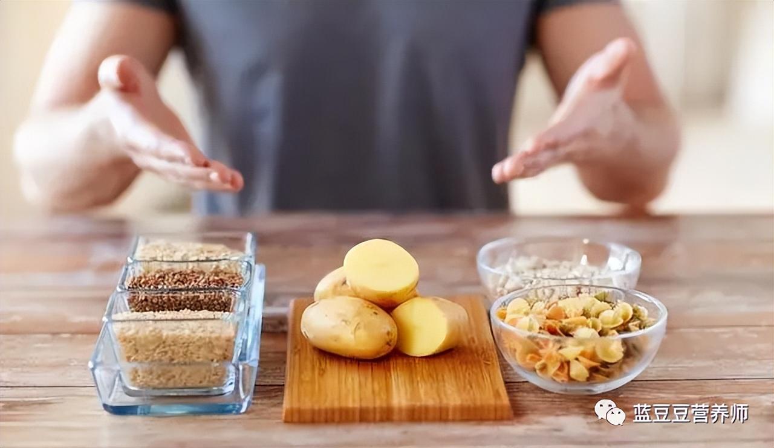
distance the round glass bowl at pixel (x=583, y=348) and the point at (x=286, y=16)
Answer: 72.8 cm or so.
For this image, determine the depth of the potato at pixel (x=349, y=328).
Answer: It's about 114.2 cm away.
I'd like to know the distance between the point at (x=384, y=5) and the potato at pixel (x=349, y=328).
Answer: Looks like 64.2 cm.
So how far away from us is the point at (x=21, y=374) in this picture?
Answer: Around 116.7 cm.
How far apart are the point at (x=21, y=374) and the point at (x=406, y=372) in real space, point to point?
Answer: Looks like 33.8 cm.
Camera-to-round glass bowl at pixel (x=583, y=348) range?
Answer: 110.3 cm or so.
